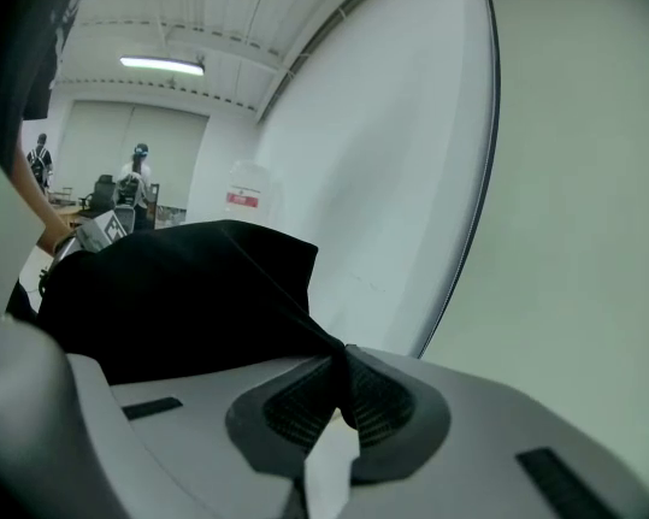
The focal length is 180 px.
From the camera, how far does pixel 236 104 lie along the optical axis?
2.706 metres

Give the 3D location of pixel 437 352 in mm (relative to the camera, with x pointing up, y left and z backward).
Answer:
(-211, -247, -336)

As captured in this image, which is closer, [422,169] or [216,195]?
[422,169]

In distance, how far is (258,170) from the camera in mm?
998

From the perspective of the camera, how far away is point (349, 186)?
45.8cm

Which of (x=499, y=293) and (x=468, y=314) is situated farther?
(x=468, y=314)

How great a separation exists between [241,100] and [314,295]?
3.943 m

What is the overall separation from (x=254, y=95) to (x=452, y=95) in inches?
140.21

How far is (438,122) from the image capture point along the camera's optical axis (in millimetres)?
243

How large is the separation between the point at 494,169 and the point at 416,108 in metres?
0.211

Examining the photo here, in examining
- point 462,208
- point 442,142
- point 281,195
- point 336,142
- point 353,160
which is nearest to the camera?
point 442,142

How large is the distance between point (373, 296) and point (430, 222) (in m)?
0.179

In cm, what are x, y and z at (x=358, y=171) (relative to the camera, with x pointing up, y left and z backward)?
(22.6, -8.3, -43.2)

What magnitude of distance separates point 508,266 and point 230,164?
3.910m

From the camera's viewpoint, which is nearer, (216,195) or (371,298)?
(371,298)

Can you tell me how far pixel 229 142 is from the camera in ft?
9.504

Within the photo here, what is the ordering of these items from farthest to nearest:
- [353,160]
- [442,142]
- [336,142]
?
[336,142] → [353,160] → [442,142]

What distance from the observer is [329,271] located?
493 millimetres

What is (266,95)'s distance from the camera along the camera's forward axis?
205.3 centimetres

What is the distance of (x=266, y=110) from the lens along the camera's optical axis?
2555 millimetres

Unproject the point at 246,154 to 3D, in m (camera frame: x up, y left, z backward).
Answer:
(1.957, 1.520, -3.068)

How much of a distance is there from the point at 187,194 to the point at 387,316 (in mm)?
4045

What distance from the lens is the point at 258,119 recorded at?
9.404 ft
